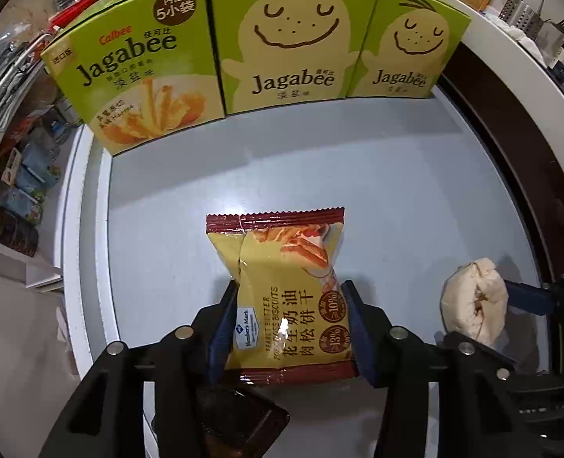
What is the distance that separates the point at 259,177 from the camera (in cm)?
15.4

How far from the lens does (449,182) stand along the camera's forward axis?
161 mm

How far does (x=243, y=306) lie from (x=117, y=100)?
0.15 m

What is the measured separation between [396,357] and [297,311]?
42mm

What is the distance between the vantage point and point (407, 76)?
16.3 cm

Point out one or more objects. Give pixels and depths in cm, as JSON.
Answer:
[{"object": "dark plastic tray", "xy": [237, 429], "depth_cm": 8.6}]

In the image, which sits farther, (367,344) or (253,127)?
(253,127)

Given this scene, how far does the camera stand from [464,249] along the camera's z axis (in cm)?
14.1

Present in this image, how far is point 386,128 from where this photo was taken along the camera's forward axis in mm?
175

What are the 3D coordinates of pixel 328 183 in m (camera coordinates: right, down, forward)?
(0.030, -0.030, 0.154)

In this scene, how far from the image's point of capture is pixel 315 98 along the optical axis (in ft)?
0.58

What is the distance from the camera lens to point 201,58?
0.373 feet

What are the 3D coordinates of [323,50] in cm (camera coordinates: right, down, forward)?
(2.7, -12.3, 13.0)

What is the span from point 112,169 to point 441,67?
0.996 feet

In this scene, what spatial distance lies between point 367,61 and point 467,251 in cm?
16.4

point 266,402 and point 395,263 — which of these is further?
point 395,263

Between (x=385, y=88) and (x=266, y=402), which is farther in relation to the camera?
(x=385, y=88)

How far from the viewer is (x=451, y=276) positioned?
132mm
